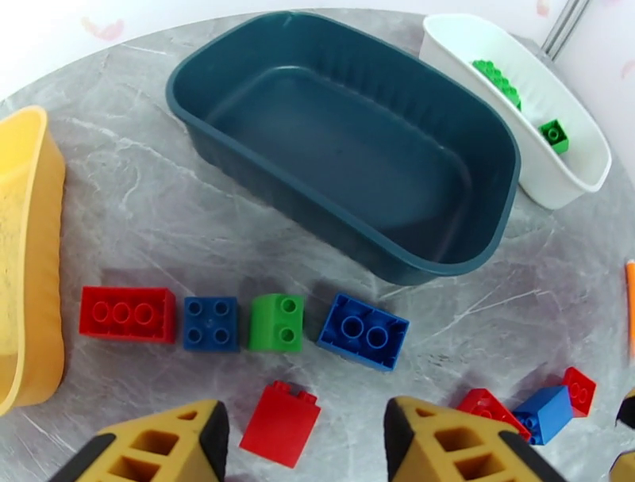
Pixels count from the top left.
[request] What's the straight distance from the blue lego near (363, 331) over to the spot at pixel (502, 466)?
(A) 21.4cm
(B) 9.7cm
(C) 14.4cm
[reply] C
[request] Between the red lego near (280, 422) and the spot at pixel (529, 393), which is at greater depth?
(A) the spot at pixel (529, 393)
(B) the red lego near (280, 422)
[reply] A
[request] How far back from the lens is the blue lego near (363, 331)?
(A) 19.1cm
(B) 30.6cm
[reply] A
[request] is the spot at pixel (352, 111) further away than 10cm from cam
(A) No
(B) Yes
[reply] B
[request] If I'm looking through this camera, how far away is the spot at pixel (261, 64)?
(A) 13.2cm
(B) 27.0cm
[reply] B
[request] distance from the spot at pixel (261, 64) to the red lego near (280, 422)?
(A) 28.4cm
(B) 14.5cm
[reply] A
[request] How far apart, point to point, are the spot at pixel (260, 442) and the spot at pixel (529, 393)?
(A) 34.6cm
(B) 20.6cm
(C) 58.0cm
[reply] B
